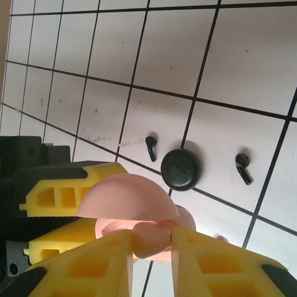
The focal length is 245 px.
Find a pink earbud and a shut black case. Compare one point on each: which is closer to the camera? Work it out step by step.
Pink earbud: at (154, 238), depth ≈ 9.1 cm
Shut black case: at (180, 168), depth ≈ 27.6 cm
Comparison: 9.1 < 27.6
Closer to the camera: pink earbud
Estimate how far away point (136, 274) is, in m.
0.345
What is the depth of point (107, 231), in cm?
11.8
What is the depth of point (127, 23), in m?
0.340
